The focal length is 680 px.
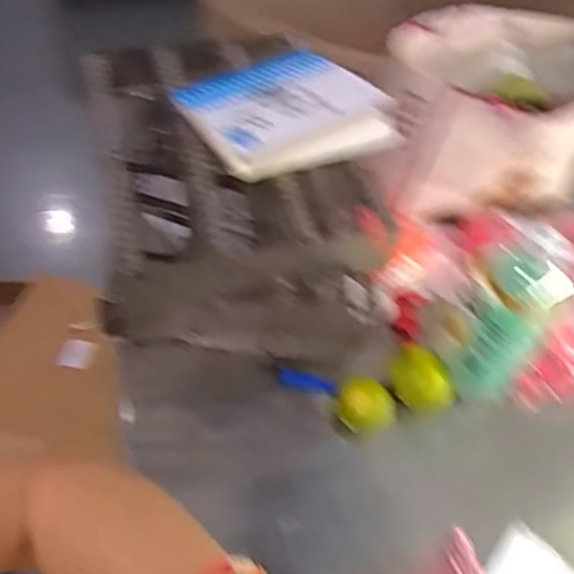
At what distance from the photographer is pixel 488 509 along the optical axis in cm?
79.1

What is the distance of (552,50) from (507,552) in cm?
62.0

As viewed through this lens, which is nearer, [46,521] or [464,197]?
[46,521]

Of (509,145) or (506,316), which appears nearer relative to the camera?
(506,316)

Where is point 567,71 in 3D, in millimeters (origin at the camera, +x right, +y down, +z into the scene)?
(368, -284, 903)

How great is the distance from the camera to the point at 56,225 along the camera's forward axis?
238.4cm

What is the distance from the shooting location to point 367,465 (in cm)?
82.9

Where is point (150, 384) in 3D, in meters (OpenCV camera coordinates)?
(-0.152, 0.107, 0.756)

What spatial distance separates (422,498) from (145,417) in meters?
0.335

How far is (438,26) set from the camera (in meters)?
0.864

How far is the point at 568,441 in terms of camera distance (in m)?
0.779

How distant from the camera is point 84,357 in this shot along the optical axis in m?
0.970

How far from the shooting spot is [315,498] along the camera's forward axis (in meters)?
0.835

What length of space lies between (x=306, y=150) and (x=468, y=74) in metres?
0.360

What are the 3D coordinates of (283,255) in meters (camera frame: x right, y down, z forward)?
(-0.004, -0.026, 0.571)

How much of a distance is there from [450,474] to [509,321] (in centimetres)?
23.6

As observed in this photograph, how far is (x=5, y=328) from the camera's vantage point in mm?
1061

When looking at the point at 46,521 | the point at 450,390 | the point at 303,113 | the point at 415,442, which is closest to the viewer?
the point at 46,521

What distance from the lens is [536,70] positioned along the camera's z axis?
0.900m

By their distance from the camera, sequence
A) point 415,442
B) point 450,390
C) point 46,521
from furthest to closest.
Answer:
point 415,442
point 450,390
point 46,521

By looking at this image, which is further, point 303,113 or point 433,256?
point 433,256

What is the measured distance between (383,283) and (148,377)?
0.936 ft

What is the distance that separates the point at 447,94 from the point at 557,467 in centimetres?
43.4
